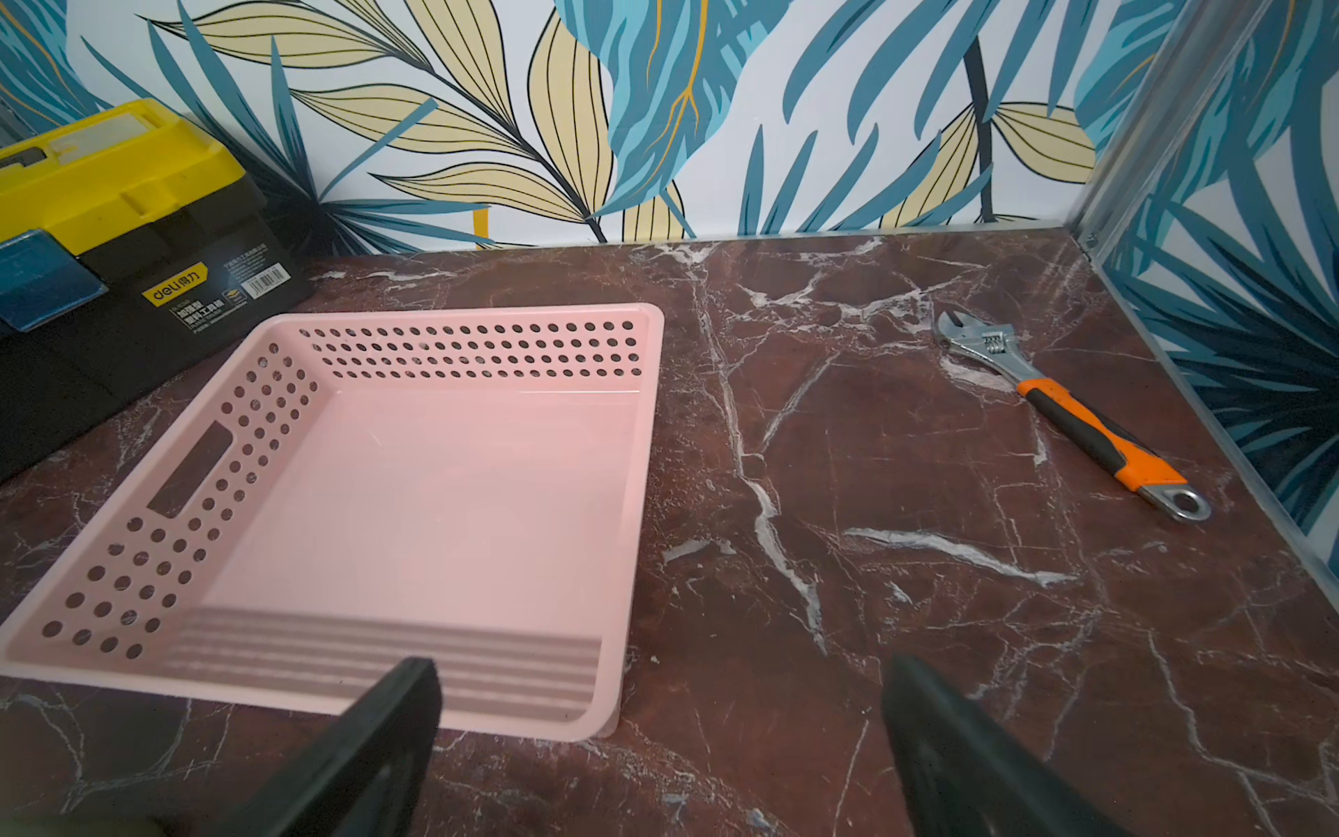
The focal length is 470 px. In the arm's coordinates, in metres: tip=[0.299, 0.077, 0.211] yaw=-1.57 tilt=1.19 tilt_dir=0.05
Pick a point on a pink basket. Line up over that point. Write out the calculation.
Pink basket: pixel (388, 495)
Spot straight below the gripper: (700, 791)
Error right in the image ≈ -0.237 m
Error up in the image ≈ 0.174 m
Image right, in the arm's axes = (cos(yaw), sin(yaw)) = (cos(-1.57), sin(-1.57)) = (0.001, -1.000)
Image up, in the arm's axes = (-sin(yaw), cos(yaw)) = (1.000, 0.001)
Move = error right * image right + error up * image up = -0.237 * (0.001, -1.000) + 0.174 * (1.000, 0.001) = (0.174, 0.237) m
Target = tip + move = (0.299, 0.077) + (0.174, 0.237) = (0.473, 0.314) m
Length of the move = sqrt(0.174^2 + 0.237^2) = 0.294 m
Lined up before moving (within 0.02 m)? 0.294 >= 0.02, so no
